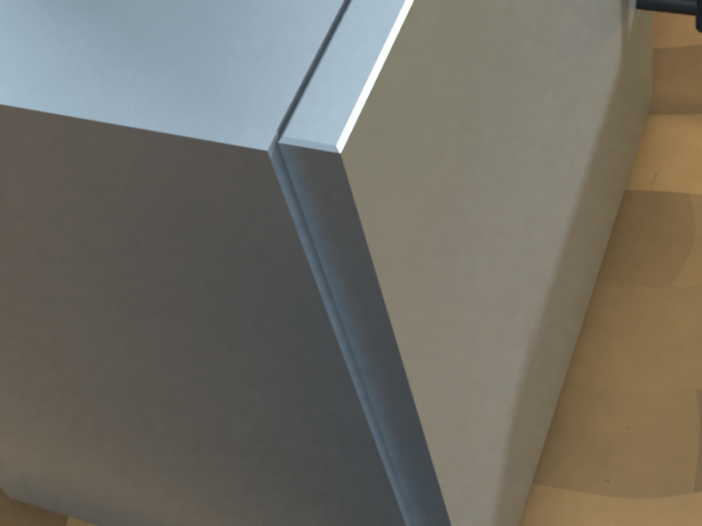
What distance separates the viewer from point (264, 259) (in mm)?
286

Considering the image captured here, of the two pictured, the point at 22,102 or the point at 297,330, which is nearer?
the point at 22,102

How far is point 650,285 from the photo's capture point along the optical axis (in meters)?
0.557

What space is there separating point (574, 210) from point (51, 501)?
0.257 m

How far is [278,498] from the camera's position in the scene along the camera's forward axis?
1.383 feet

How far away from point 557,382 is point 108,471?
19.0 cm

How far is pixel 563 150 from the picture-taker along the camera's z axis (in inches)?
17.43

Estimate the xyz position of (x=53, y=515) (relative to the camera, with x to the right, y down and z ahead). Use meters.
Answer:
(-0.133, 0.113, 0.546)

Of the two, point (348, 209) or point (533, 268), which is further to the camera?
point (533, 268)

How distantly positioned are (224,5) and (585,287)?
30.2 centimetres

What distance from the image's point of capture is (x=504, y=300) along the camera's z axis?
401 millimetres

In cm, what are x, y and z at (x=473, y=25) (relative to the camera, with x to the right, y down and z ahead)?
(3.1, -6.1, 31.3)

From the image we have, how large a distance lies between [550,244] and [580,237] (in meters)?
0.057

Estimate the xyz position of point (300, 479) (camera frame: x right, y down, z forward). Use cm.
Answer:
(-1.6, 7.1, 39.9)

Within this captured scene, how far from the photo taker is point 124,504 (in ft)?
1.629

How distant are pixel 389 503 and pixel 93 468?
5.50 inches

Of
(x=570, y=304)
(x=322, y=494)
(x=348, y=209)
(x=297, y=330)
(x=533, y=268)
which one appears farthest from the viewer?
(x=570, y=304)

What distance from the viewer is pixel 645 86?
1.924 feet

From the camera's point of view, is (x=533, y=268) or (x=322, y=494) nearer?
(x=322, y=494)

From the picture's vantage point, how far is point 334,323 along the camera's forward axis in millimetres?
303

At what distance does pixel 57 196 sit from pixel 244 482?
157 mm

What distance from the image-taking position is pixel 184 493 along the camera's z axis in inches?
17.91

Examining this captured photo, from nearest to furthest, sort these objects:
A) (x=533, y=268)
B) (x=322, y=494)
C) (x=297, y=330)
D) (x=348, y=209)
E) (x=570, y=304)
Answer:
(x=348, y=209) < (x=297, y=330) < (x=322, y=494) < (x=533, y=268) < (x=570, y=304)
